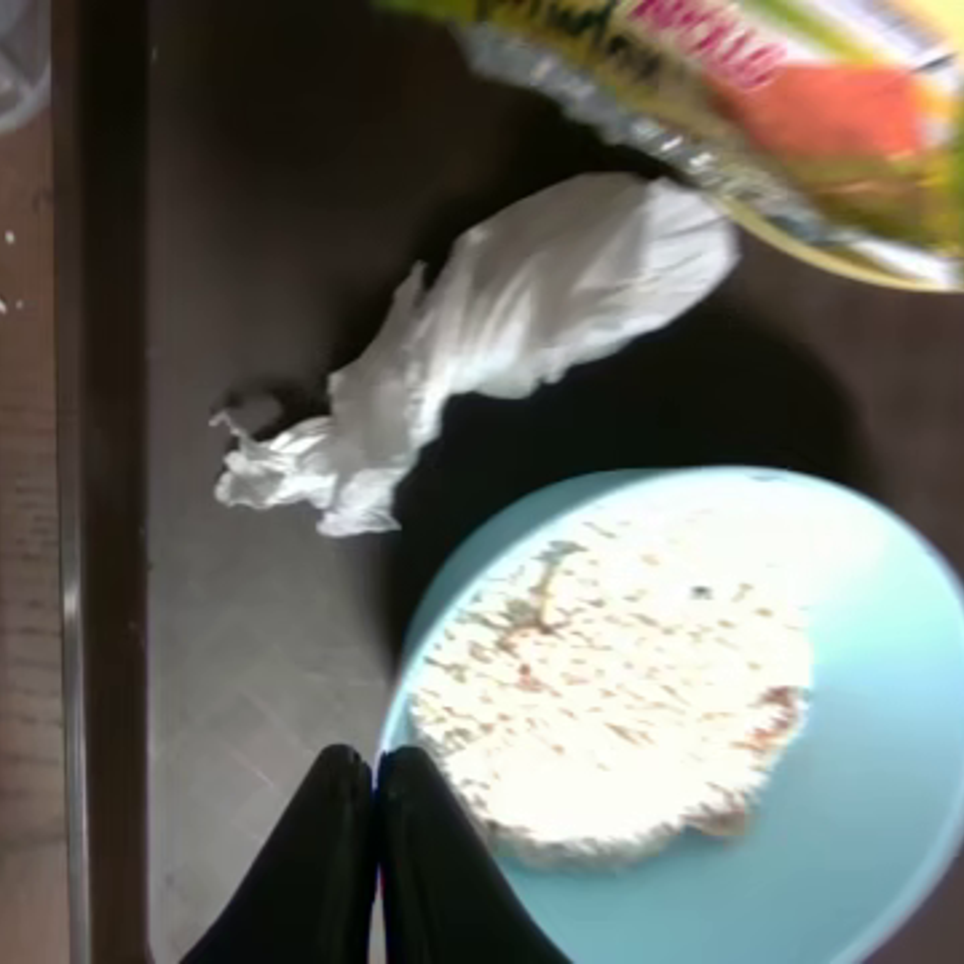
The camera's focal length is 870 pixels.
<question>If the rice at [611, 692] had to go to where the light blue bowl at [791, 895] is, what would the move be in the camera's left/right, up/down and forward/back directions?</question>
<answer>3.7 cm to the right, 4.2 cm down and 0.8 cm back</answer>
<question>Locate the rice first; is the snack wrapper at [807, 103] on its left or right side in the image?</question>
<answer>Right</answer>
<question>To get the snack wrapper onto the light blue bowl at [791, 895], is the required image direction down or up?</question>
<answer>Down</answer>
<question>Assess: is the rice narrow enough for a finger spread of 20 cm? True or false?</question>
<answer>True</answer>
